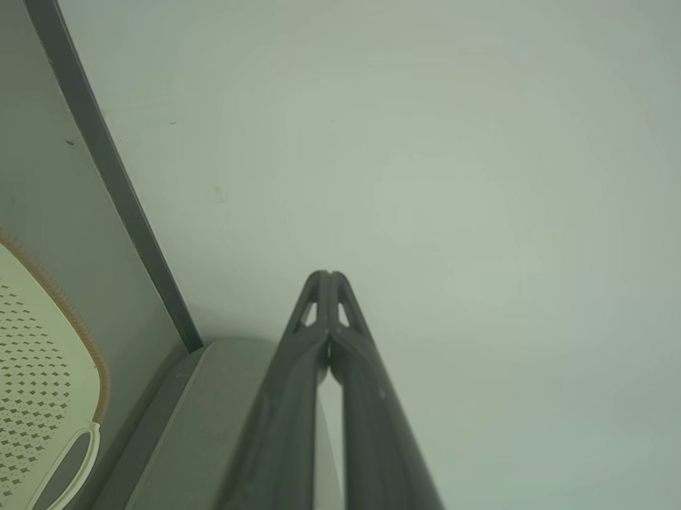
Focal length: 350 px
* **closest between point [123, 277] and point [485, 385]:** Point [123, 277].
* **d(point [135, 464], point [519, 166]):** 83.1 cm.
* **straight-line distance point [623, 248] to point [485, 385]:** 39.5 cm.
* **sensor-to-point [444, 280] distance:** 65.4 cm.
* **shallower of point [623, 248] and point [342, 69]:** Point [342, 69].
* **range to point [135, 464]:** 57.0 cm.
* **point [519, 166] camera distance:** 53.8 cm.
